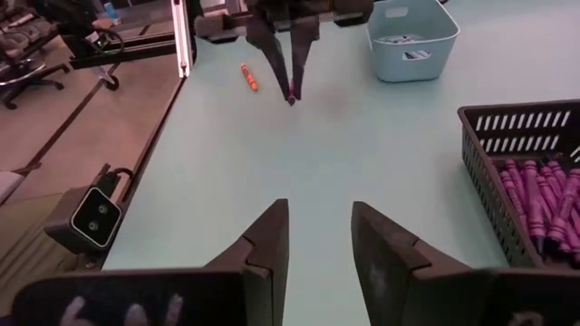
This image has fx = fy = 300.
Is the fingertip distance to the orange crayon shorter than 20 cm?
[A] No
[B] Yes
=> A
